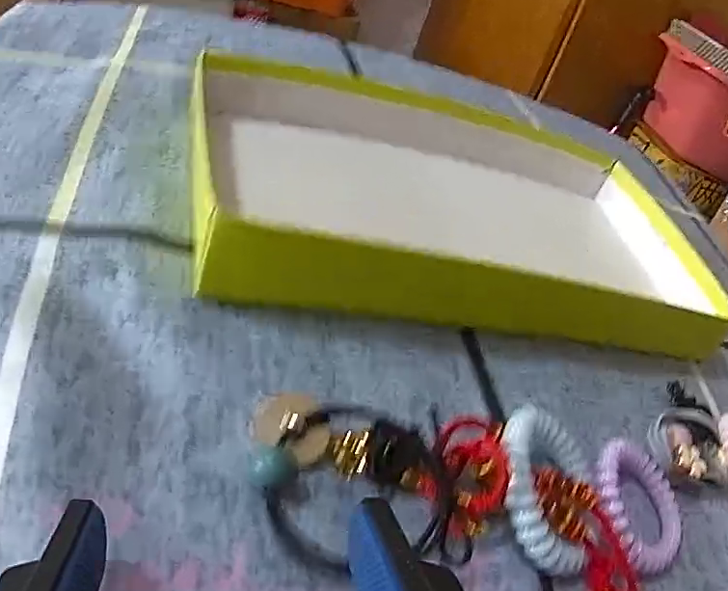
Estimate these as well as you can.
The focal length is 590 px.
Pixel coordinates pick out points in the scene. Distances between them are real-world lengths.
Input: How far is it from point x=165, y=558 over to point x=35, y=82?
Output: 0.260 meters
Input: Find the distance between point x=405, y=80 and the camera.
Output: 0.420 meters
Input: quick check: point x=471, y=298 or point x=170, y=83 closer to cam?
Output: point x=471, y=298
